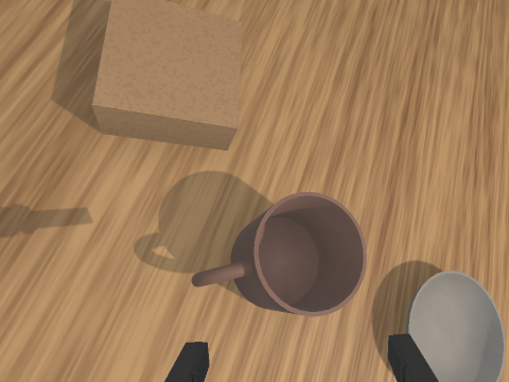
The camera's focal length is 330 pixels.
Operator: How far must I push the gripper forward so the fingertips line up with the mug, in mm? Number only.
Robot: 181
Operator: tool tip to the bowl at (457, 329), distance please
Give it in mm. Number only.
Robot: 301
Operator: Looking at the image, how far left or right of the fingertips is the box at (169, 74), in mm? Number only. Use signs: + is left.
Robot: 98
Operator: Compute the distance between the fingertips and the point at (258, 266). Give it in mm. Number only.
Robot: 96
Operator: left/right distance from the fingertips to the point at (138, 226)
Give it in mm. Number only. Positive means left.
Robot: 127
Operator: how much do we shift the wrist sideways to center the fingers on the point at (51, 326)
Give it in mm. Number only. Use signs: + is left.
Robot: 171
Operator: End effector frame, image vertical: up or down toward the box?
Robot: up
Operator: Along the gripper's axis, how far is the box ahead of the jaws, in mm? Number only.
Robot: 171
